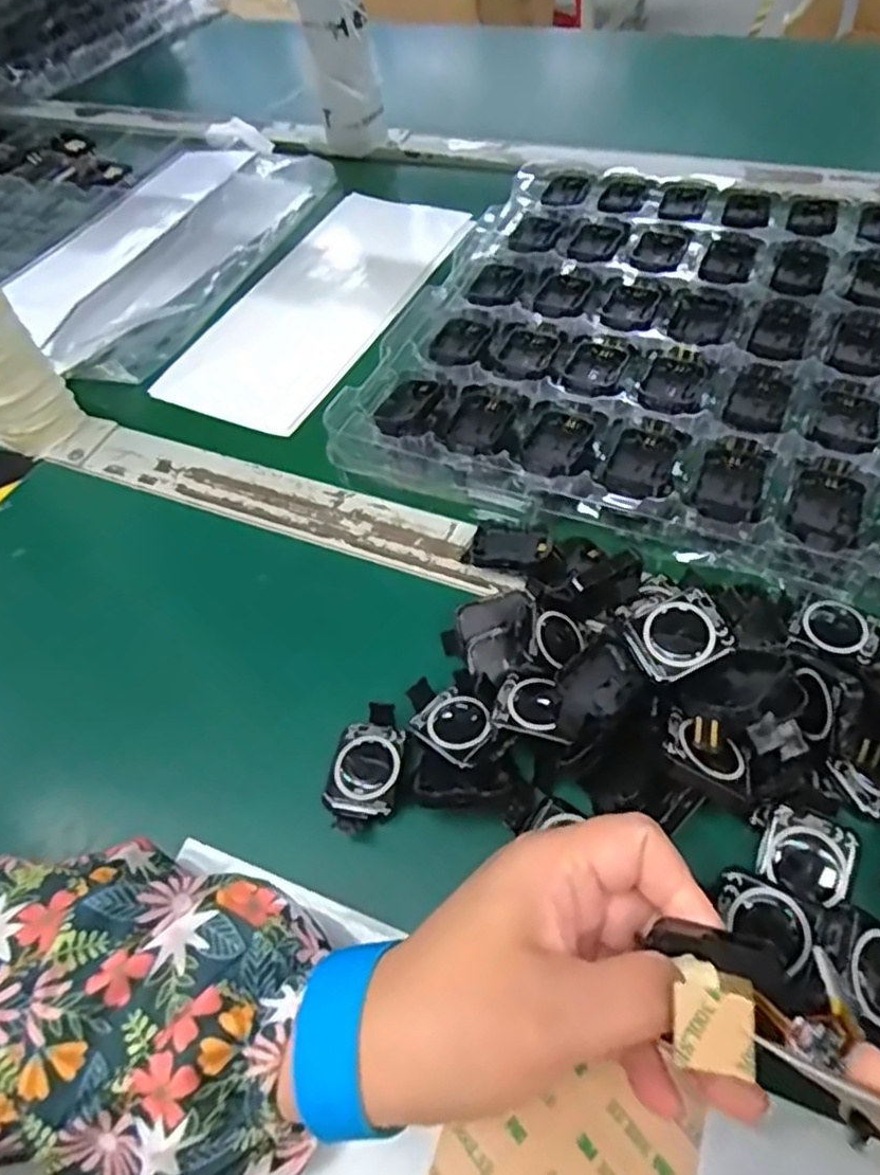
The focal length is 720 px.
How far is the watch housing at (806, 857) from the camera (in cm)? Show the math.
Endpoints: (752, 822), (859, 854)
Physical span ≈ 4.2 cm
Span in the image = √((859 - 752)² + (854 - 822)²) = 112 px
Distance from the camera = focal length · physical span / span in the image = 720 · 4.2 / 112 = 27.0 cm
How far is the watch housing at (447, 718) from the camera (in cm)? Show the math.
Endpoints: (409, 690), (492, 749)
Physical span ≈ 4.5 cm
Span in the image = √((492 - 409)² + (749 - 690)²) = 102 px
Distance from the camera = focal length · physical span / span in the image = 720 · 4.5 / 102 = 31.8 cm
